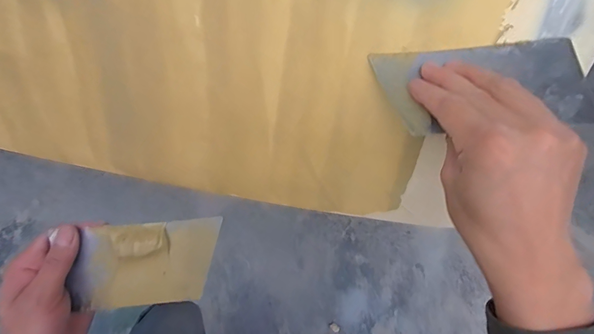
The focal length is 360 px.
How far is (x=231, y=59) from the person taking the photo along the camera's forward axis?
0.957ft

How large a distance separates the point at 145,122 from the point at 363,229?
33.54 inches

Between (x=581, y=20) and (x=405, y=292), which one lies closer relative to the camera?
(x=581, y=20)

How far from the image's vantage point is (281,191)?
1.207 ft

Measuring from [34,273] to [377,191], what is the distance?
306 millimetres

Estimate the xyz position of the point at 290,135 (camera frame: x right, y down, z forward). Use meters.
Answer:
(-0.006, -0.029, 0.322)

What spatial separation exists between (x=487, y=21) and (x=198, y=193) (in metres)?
1.02

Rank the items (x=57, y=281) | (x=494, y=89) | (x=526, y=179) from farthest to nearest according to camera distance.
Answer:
(x=57, y=281) → (x=494, y=89) → (x=526, y=179)

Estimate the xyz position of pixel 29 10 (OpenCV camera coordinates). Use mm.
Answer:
(-225, -132, 300)

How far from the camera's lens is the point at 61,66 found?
1.057 ft

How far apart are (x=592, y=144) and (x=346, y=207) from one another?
1.34 metres

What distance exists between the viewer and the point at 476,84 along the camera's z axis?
0.790ft

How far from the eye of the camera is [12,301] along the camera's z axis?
0.912 feet

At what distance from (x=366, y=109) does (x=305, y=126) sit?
0.178 ft

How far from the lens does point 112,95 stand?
33.4cm

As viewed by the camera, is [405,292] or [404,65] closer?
[404,65]

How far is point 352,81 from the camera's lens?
29.0 centimetres

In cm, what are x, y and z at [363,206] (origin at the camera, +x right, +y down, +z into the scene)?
(6.8, 4.0, 36.5)

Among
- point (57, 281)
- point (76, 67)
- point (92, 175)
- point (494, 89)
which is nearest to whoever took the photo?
point (494, 89)

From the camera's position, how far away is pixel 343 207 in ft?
1.22

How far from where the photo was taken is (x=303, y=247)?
1059 millimetres

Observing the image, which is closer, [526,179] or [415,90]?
[526,179]

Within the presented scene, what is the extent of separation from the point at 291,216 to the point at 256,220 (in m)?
0.11
